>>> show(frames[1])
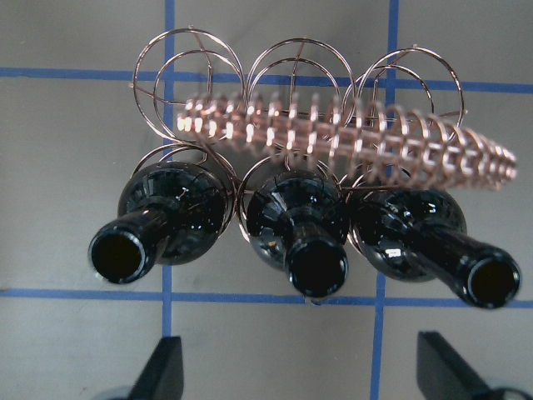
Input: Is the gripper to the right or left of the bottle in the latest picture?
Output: Right.
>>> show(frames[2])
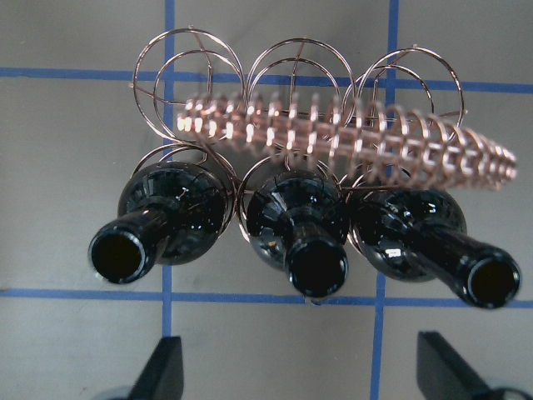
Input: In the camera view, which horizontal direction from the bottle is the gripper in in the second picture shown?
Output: Right.
